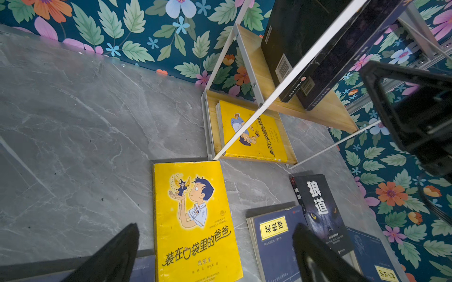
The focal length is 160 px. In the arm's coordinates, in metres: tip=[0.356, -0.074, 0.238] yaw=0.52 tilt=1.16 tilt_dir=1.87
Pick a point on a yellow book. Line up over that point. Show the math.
Yellow book: pixel (196, 250)
Going straight down, the gripper lands at: (154, 257)
Offset right in the picture ≈ 0.069 m
Offset up in the picture ≈ 0.011 m
Picture right, in the arm's axes = (cos(yaw), sin(yaw)) = (cos(0.52), sin(0.52)) = (0.868, 0.497)
Picture up, in the arm's axes = (-sin(yaw), cos(yaw)) = (-0.497, 0.868)
Move = offset right × picture right + offset up × picture up = 0.069 × (0.868, 0.497) + 0.011 × (-0.497, 0.868) = (0.054, 0.044) m
New position = tip + move = (0.356, -0.074) + (0.054, 0.044) = (0.410, -0.030) m
Length of the move = √(0.054² + 0.044²) = 0.070 m
Lined up to begin with (within 0.02 m)? 0.070 ≥ 0.02, so no
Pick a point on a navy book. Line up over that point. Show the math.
Navy book: pixel (272, 227)
Going straight down, the gripper lands at: (154, 257)
Offset right in the picture ≈ 0.245 m
Offset up in the picture ≈ 0.056 m
Picture right, in the arm's axes = (cos(yaw), sin(yaw)) = (cos(0.52), sin(0.52)) = (0.868, 0.497)
Picture up, in the arm's axes = (-sin(yaw), cos(yaw)) = (-0.497, 0.868)
Move = offset right × picture right + offset up × picture up = 0.245 × (0.868, 0.497) + 0.056 × (-0.497, 0.868) = (0.185, 0.170) m
New position = tip + move = (0.356, -0.074) + (0.185, 0.170) = (0.541, 0.096) m
Length of the move = √(0.185² + 0.170²) = 0.251 m
Lined up to begin with (within 0.02 m)? 0.251 ≥ 0.02, so no
